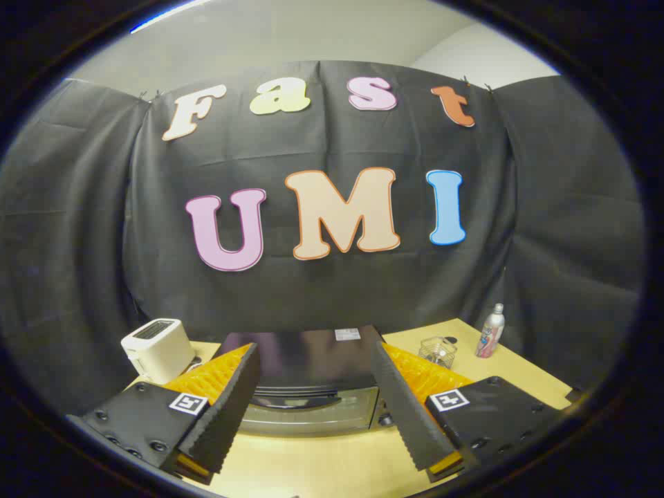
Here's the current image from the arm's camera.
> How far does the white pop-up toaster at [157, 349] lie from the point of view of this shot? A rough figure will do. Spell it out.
Three hundred ninety-three millimetres
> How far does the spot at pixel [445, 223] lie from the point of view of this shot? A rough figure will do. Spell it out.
Seven hundred seventy-eight millimetres
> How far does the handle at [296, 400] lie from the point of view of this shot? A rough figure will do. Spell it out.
Two hundred forty-six millimetres
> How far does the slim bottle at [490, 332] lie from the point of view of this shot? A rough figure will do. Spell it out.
Four hundred eighty-four millimetres
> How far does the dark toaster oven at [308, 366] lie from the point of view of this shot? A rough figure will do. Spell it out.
Three hundred twenty-nine millimetres
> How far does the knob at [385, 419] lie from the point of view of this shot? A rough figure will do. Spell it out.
Two hundred seventy-two millimetres
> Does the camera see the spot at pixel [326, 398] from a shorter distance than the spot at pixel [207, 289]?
Yes
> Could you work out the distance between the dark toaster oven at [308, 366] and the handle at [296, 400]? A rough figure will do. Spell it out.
Eighty-six millimetres
